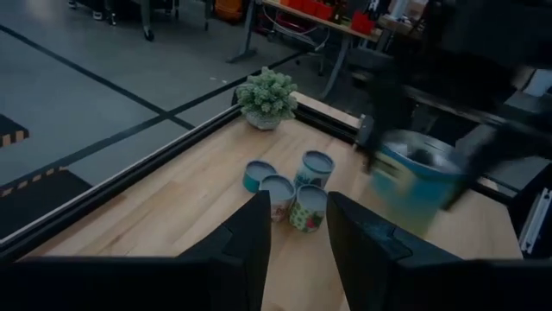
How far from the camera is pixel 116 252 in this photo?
380 millimetres

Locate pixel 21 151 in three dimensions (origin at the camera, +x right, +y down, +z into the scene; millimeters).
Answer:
(-1541, -40, 1664)

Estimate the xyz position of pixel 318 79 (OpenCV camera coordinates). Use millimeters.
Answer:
(555, -1063, 3797)

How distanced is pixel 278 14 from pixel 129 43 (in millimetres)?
1870

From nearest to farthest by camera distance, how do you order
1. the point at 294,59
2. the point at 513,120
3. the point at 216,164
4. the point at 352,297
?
the point at 352,297
the point at 513,120
the point at 216,164
the point at 294,59

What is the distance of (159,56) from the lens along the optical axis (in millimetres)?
3174

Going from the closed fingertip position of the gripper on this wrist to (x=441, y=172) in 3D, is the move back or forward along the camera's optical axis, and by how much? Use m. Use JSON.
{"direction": "forward", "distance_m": 0.096}

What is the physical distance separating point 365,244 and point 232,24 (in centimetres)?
547.5

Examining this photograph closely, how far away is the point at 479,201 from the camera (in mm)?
709

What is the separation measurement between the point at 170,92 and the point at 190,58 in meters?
0.935

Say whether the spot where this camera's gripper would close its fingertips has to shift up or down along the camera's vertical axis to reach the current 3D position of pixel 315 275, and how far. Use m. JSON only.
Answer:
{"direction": "down", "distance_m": 0.163}

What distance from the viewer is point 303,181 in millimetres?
538

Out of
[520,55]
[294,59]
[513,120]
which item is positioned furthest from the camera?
[294,59]

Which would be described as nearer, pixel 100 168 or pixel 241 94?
pixel 241 94

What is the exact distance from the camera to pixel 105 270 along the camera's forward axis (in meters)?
0.034

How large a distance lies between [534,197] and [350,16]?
290.1cm

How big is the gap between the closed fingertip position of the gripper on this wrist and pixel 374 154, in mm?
149

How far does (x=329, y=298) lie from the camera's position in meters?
0.408

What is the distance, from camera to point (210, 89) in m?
2.864

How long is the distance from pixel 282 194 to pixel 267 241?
0.391 meters

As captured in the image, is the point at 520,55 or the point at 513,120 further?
the point at 513,120

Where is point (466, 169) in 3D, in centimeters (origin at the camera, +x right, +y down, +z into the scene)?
(14.4, 0.9, 21.2)

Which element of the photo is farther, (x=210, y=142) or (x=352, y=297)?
(x=210, y=142)

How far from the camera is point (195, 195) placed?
500 millimetres

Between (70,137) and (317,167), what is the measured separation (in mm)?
1975

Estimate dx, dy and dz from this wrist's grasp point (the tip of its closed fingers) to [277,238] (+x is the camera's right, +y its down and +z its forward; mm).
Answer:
(-11, 115, 362)

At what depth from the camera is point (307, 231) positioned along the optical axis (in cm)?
49.7
